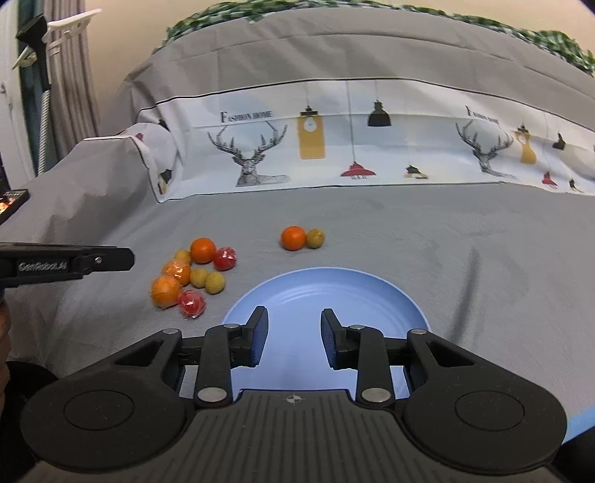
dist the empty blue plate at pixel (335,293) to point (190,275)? 186mm
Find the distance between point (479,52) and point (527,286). 635mm
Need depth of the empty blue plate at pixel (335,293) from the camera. 309mm
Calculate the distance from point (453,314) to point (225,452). 298mm
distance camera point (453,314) 268mm
